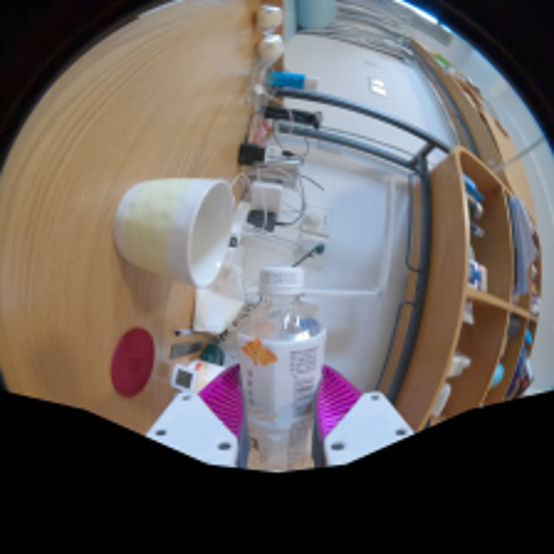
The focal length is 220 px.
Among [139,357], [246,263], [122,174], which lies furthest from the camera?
[246,263]

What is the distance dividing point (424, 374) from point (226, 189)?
0.547 meters

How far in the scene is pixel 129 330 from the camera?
0.182m

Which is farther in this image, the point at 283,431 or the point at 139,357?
the point at 139,357

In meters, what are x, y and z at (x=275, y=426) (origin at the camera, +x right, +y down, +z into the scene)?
(-0.001, 0.086, 0.101)

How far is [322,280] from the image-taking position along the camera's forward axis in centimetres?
59.2

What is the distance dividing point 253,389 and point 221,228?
15.5 cm

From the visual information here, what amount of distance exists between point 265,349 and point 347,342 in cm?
54.8

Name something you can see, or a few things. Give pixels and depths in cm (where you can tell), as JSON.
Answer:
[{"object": "clear plastic water bottle", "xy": [283, 372]}, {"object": "white cup", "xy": [179, 228], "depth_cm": 12.3}, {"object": "pale wooden table", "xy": [100, 174]}]

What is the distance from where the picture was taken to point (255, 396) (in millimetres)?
102

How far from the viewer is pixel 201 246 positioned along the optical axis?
202 millimetres

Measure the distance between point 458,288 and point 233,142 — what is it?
0.552m

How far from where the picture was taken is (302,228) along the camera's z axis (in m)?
0.593

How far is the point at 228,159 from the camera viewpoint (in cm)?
35.7

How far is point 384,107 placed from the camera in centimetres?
57.8

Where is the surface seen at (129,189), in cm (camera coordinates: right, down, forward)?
(-13.1, -7.6, 14.4)

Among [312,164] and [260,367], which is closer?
[260,367]

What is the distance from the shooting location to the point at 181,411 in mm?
76
